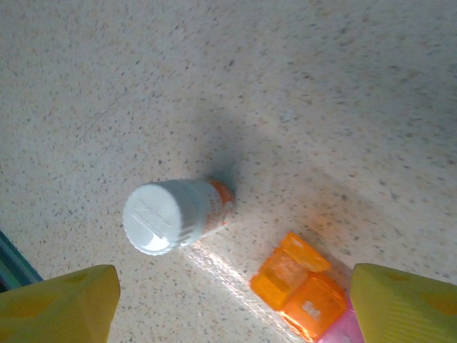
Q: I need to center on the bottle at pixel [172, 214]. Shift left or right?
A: left
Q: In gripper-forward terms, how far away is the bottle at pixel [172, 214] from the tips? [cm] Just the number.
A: 6
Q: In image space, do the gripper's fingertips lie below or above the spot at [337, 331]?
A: above
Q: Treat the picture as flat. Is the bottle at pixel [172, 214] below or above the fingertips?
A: above
